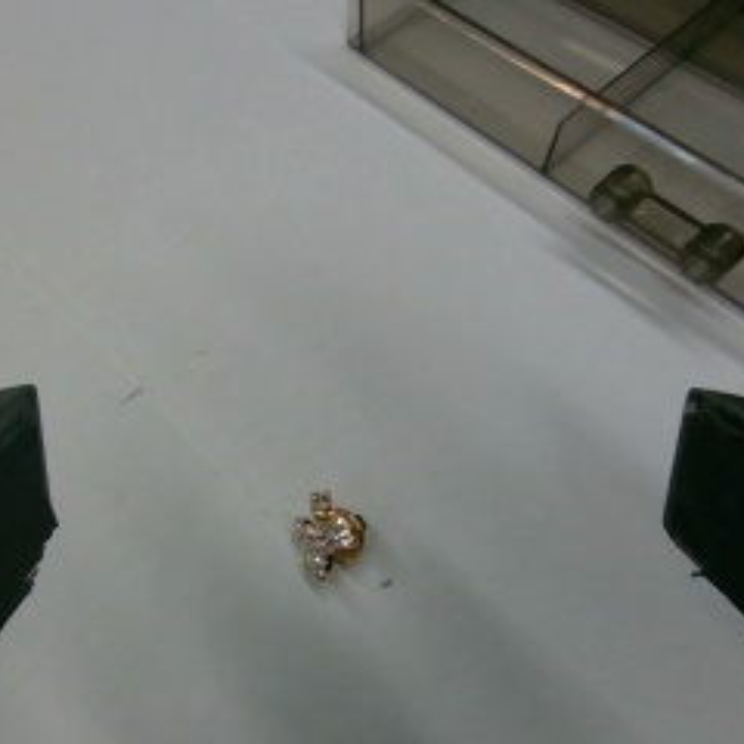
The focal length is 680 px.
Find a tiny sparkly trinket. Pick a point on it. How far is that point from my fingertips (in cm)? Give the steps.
Where the fingertips would meet: at (352, 410), depth ~ 11.2 cm
Tiny sparkly trinket: at (330, 531), depth ~ 13.4 cm
Forward = object depth - fingertip depth = 13.4 - 11.2 = 2.2 cm
Right of the fingertips ~ -0.3 cm
Down from the fingertips ~ 2.5 cm
Total distance = sqrt(forward**2 + right**2 + down**2) = sqrt(2.2**2 + (-0.3)**2 + 2.5**2) = 3.3 cm
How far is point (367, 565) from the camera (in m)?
0.14
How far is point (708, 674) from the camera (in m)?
0.12
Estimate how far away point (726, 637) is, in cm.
12.8
